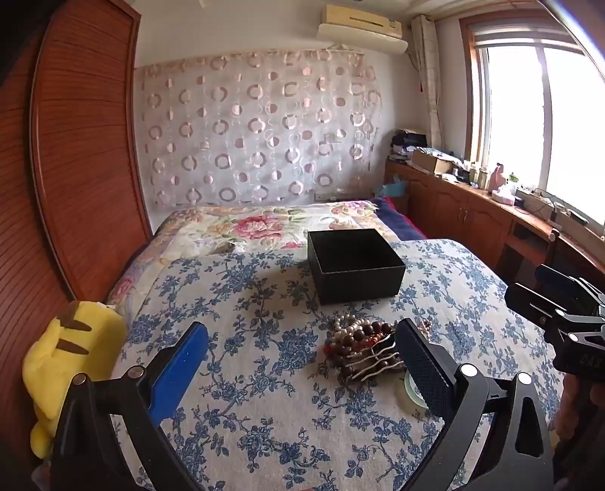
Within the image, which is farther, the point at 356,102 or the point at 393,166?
the point at 393,166

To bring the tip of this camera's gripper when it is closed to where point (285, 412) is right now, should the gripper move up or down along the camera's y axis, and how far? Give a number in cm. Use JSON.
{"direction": "down", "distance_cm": 12.0}

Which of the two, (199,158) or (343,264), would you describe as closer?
(343,264)

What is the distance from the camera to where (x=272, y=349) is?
0.264m

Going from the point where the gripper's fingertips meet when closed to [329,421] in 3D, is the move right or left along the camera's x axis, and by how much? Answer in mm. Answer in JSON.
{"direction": "right", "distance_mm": 27}

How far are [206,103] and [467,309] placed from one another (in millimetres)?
2224

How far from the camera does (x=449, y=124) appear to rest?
5.202 ft

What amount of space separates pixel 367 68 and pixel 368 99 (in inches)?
13.53

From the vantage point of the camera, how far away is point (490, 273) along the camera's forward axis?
0.381 m

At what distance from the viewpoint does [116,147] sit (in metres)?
0.762

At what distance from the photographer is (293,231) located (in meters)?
1.218

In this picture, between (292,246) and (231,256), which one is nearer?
(231,256)

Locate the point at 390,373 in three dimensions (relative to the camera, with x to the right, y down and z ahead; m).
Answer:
(0.101, 0.133, 0.229)

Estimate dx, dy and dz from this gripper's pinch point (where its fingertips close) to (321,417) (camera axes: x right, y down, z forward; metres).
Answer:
(0.019, 0.123, 0.059)

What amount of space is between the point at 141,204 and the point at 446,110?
2.570 m

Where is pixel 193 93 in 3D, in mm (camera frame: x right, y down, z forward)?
(-955, -1447, 1505)

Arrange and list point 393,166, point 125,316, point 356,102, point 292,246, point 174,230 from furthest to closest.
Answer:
point 393,166 → point 356,102 → point 174,230 → point 292,246 → point 125,316

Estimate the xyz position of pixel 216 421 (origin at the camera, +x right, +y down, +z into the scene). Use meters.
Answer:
(-0.086, 0.165, 0.179)

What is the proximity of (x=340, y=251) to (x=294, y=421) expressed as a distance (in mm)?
305

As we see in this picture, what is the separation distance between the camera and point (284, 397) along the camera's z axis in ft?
0.688

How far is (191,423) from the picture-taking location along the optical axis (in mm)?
172

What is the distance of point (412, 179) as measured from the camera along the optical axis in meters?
1.805

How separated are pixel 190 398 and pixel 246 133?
2079mm

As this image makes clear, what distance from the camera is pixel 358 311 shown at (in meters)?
0.318

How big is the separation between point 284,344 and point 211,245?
0.912m

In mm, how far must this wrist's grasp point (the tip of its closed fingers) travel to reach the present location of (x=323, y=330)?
174

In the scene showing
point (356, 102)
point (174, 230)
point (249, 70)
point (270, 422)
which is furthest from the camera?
point (356, 102)
